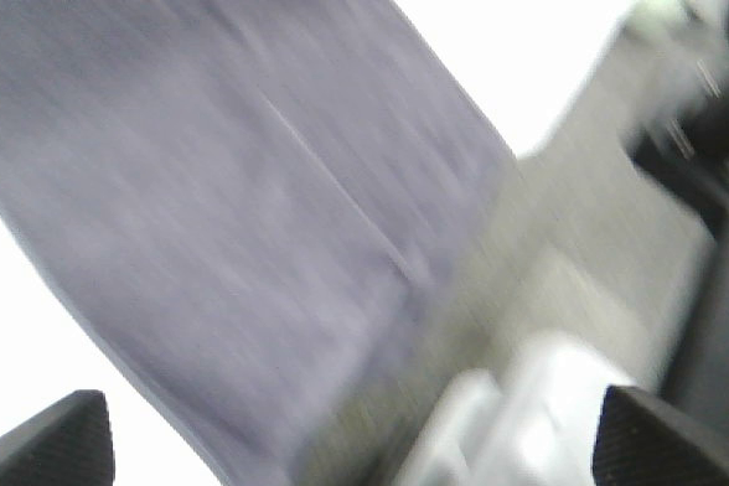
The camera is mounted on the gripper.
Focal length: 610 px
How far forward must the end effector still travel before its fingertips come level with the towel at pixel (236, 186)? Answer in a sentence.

Along the tool axis, the towel at pixel (236, 186) sits beyond the tool tip by 27.9 cm.

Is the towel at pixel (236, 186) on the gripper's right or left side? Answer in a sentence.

Compared with the jaws, the towel at pixel (236, 186) is off to the left.

